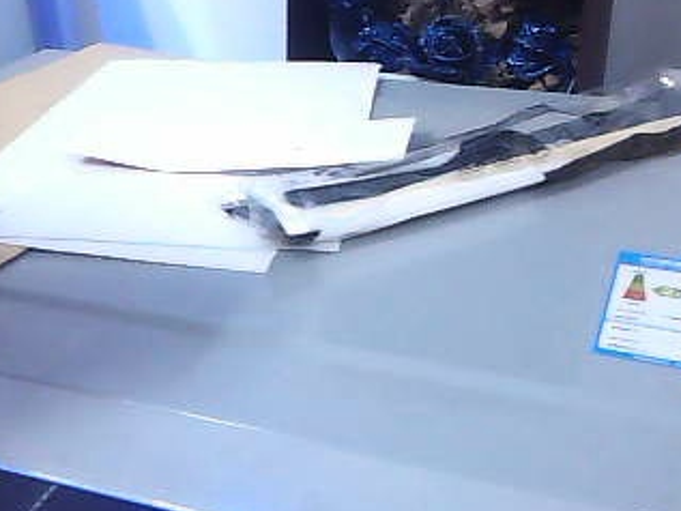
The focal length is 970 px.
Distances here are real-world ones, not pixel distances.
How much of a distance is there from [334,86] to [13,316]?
0.226 metres

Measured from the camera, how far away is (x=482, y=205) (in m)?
0.363

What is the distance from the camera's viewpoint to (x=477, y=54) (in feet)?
2.110

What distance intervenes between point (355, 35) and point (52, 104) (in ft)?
0.876

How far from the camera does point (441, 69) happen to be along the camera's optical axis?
2.147 feet

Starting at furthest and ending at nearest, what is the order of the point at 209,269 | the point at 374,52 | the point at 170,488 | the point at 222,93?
1. the point at 374,52
2. the point at 222,93
3. the point at 209,269
4. the point at 170,488

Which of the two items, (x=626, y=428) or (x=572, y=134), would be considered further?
(x=572, y=134)

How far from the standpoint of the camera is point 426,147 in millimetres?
412

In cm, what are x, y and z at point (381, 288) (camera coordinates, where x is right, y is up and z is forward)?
(1.3, -1.1, 31.2)

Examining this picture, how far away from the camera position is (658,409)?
255mm

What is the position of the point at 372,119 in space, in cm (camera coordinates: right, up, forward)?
(1.5, 6.3, 44.6)

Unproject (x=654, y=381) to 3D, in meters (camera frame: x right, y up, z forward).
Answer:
(0.085, -0.034, 0.267)

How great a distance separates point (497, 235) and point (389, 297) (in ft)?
0.184

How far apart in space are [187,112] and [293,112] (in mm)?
49

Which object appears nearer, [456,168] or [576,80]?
[456,168]

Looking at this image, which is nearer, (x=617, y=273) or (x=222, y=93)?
(x=617, y=273)

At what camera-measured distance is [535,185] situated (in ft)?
1.235

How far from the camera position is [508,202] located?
36.4cm

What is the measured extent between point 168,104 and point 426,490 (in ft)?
0.923

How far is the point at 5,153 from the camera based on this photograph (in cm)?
41.5

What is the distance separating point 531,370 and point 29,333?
0.488ft

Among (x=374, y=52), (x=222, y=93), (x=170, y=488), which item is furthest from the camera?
(x=374, y=52)

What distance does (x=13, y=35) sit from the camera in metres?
0.820
